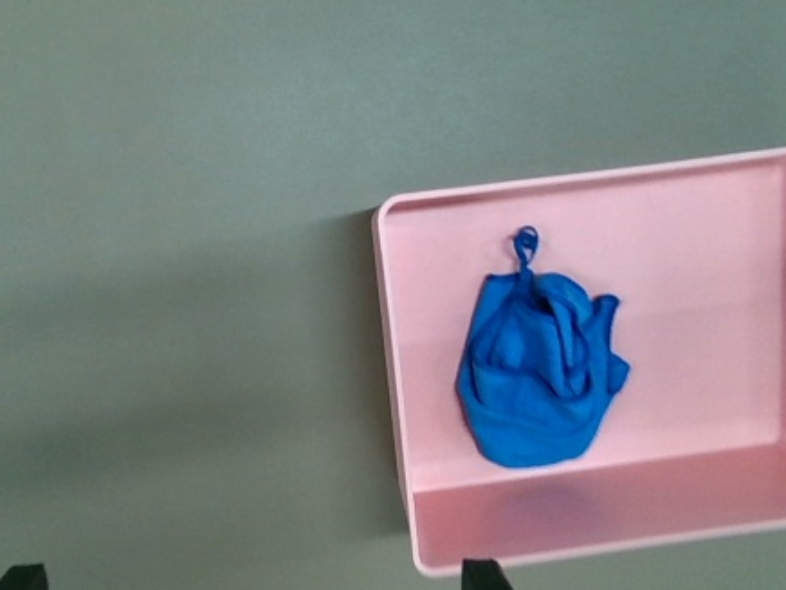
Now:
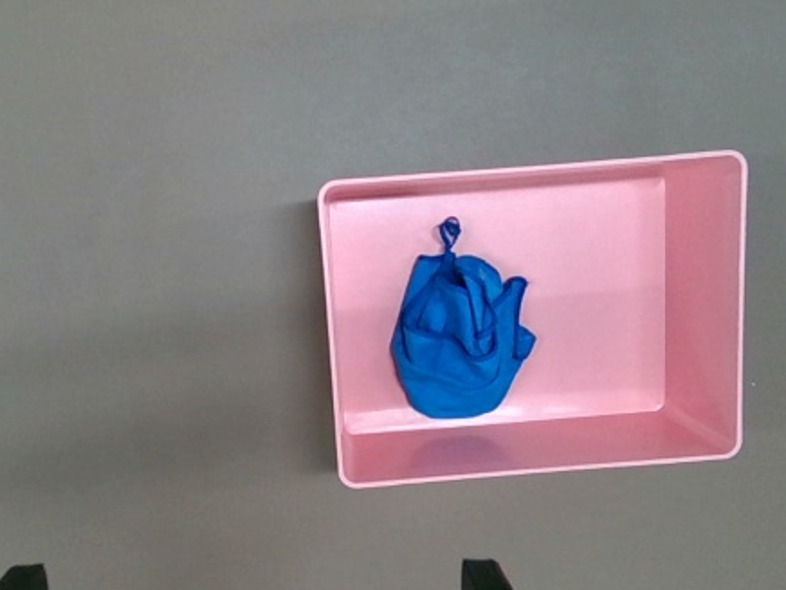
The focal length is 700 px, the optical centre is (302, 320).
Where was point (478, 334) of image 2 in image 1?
[569, 371]
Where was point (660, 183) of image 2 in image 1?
[775, 172]
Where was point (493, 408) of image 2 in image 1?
[580, 453]
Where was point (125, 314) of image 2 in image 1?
[129, 365]
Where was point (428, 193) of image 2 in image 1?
[499, 201]
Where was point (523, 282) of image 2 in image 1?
[614, 301]
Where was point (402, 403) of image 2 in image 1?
[471, 451]
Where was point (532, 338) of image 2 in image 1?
[626, 367]
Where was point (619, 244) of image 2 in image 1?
[725, 249]
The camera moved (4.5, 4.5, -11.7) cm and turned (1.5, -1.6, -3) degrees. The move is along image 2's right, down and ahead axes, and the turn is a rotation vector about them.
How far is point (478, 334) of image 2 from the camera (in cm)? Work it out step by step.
In image 1: (569, 371)
Lens distortion: small
With the camera's turn undone = (569, 371) rotated by (-1.5, 1.6, 3) degrees = (589, 405)
Parallax in x = 589 − 478 = 111 px
Pixels from centre = 589 − 302 = 287 px
Depth = (focal length × move right − pixels from centre × move ahead) / parallax = (700 × 4.5 − 287 × (-11.7)) / 111 = (3150 − (-3357.9)) / 111 = 6507.9 / 111 = 58.6 cm
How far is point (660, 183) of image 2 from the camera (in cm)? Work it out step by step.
In image 1: (775, 172)
Lens distortion: small
With the camera's turn undone = (775, 172) rotated by (-1.5, 1.6, 3) degrees = (808, 214)
Parallax in x = 808 − 660 = 148 px
Pixels from centre = 808 − 302 = 506 px
Depth = (focal length × move right − pixels from centre × move ahead) / parallax = (700 × 4.5 − 506 × (-11.7)) / 148 = (3150 − (-5920.2)) / 148 = 9070.2 / 148 = 61.3 cm
